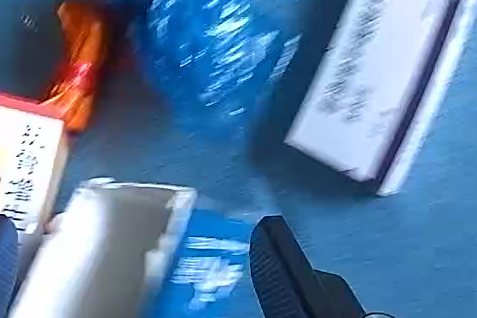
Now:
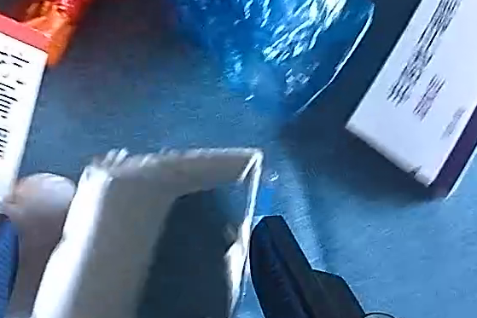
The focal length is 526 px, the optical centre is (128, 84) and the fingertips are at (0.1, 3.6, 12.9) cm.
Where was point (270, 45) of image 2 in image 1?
[208, 89]
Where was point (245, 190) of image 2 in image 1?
[172, 213]
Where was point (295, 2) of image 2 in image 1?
[228, 49]
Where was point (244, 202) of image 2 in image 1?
[173, 221]
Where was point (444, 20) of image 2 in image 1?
[366, 30]
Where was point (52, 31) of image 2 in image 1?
[69, 104]
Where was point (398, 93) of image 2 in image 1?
[327, 106]
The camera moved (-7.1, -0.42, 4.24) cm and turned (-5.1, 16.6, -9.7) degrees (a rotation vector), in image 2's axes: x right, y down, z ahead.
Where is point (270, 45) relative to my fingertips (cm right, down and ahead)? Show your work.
In image 1: (208, 89)
Lens distortion: small
Without the rotation = (208, 89) rotated by (5.1, -16.6, 9.7) degrees = (57, 42)
Parallax in x = 57 - 270 = -213 px
Pixels from centre = 57 - 128 = -71 px
Depth = (focal length × move right - pixels from centre × move ahead) / parallax = (526 × (-7.1) - (-71) × 4.24) / (-213) = (-3734.6 - (-301.04)) / (-213) = -3433.56 / (-213) = 16.1 cm
Right of the camera ≈ 4.5 cm
Down from the camera ≈ -1.2 cm
Offset = (right, down, depth) - fingertips = (4.5, -1.2, 16.1) - (0.1, 3.6, 12.9) = (4.4, -4.8, 3.2) cm
Between the fingers? no
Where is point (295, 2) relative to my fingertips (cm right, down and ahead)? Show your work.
In image 1: (228, 49)
Lens distortion: small
Without the rotation = (228, 49) rotated by (5.1, -16.6, 9.7) degrees = (84, 7)
Parallax in x = 84 - 295 = -211 px
Pixels from centre = 84 - 128 = -44 px
Depth = (focal length × move right - pixels from centre × move ahead) / parallax = (526 × (-7.1) - (-44) × 4.24) / (-211) = (-3734.6 - (-186.56)) / (-211) = -3548.04 / (-211) = 16.8 cm
Right of the camera ≈ 5.6 cm
Down from the camera ≈ -2.7 cm
Offset = (right, down, depth) - fingertips = (5.6, -2.7, 16.8) - (0.1, 3.6, 12.9) = (5.5, -6.3, 3.9) cm
Between the fingers? no
